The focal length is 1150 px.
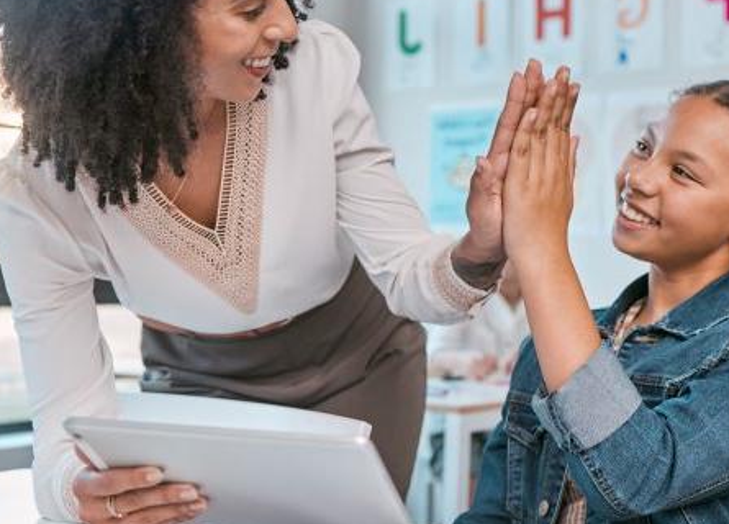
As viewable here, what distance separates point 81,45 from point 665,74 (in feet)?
9.91

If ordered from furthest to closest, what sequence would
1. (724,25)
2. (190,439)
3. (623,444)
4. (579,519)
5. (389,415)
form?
(724,25), (389,415), (579,519), (623,444), (190,439)

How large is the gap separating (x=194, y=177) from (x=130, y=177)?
0.41 ft

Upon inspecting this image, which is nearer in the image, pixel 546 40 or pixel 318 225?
pixel 318 225

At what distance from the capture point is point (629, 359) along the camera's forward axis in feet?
4.11

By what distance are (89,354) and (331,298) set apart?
36cm

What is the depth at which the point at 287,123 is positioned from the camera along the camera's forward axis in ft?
4.57

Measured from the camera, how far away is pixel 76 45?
3.89ft

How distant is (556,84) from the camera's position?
1154mm

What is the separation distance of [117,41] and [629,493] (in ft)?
2.24

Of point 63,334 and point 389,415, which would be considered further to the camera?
point 389,415

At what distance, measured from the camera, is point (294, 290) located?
145 cm

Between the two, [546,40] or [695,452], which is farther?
[546,40]

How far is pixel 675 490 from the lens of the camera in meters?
1.03

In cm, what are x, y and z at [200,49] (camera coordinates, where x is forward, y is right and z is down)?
(122, -17, -22)

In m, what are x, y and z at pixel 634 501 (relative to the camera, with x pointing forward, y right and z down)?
(1.03, 0.24, 0.22)

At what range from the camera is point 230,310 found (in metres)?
1.42

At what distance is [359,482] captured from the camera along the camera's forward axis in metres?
0.82

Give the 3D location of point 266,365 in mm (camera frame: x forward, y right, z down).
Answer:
(1562, -132, 140)

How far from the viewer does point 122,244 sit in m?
1.35

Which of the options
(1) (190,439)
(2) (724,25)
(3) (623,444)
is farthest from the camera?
(2) (724,25)

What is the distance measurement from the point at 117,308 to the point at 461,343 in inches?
55.7

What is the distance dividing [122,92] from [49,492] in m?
0.42
